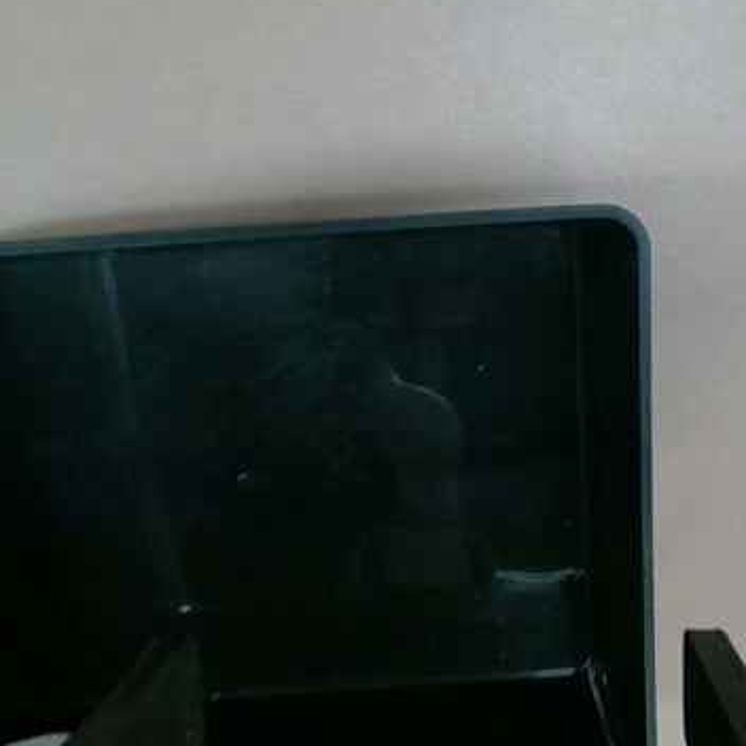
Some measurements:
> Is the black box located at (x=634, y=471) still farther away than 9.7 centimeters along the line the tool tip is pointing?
yep
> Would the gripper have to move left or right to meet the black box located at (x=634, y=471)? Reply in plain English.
Relative to my fingers, the black box located at (x=634, y=471) is on my right.
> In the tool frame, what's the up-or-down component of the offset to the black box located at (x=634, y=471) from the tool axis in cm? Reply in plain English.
In the end effector frame, the vertical misalignment between the approach axis and the black box located at (x=634, y=471) is 0.2 centimeters up.
